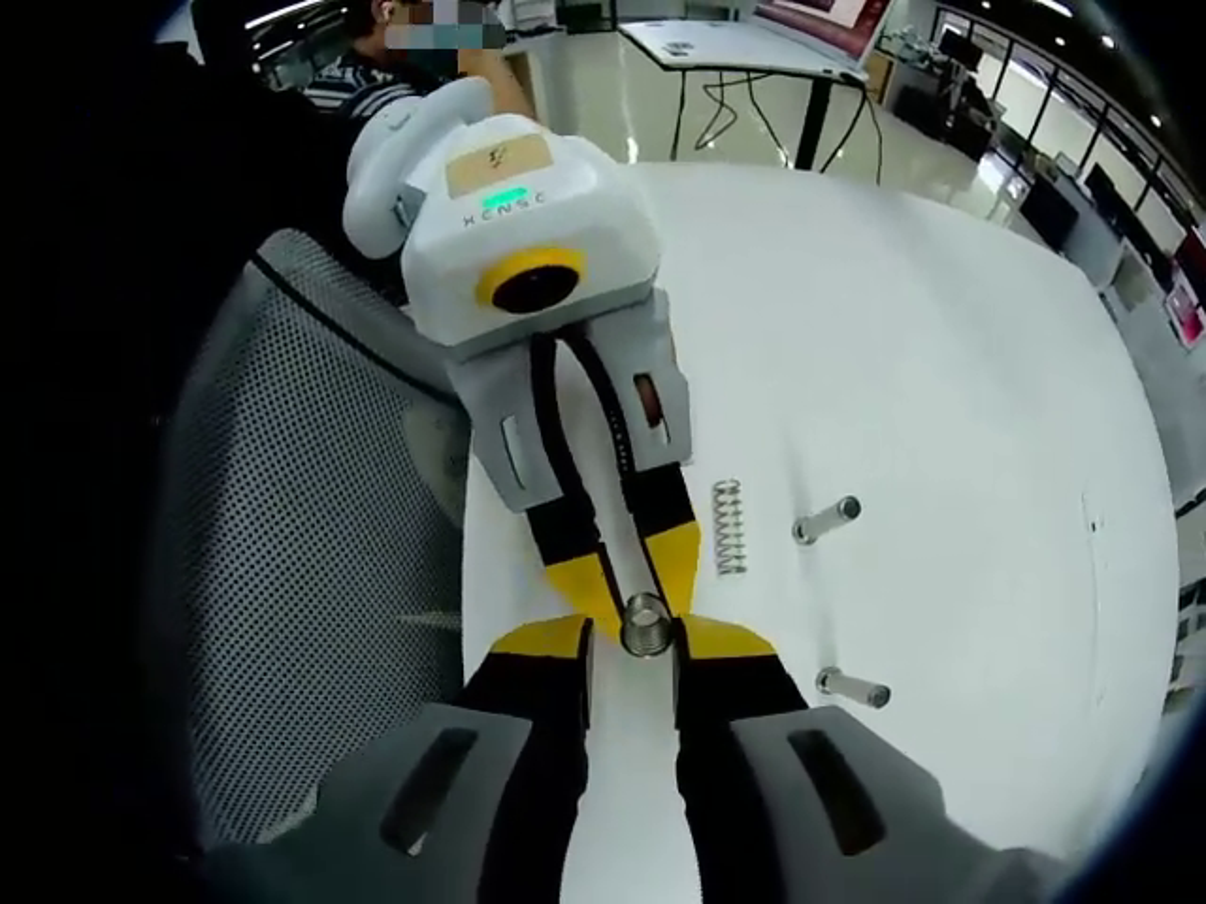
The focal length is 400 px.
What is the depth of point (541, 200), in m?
0.068
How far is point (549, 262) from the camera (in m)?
0.077
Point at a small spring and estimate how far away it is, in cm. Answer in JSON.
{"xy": [726, 490], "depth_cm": 22.5}
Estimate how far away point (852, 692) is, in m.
0.142
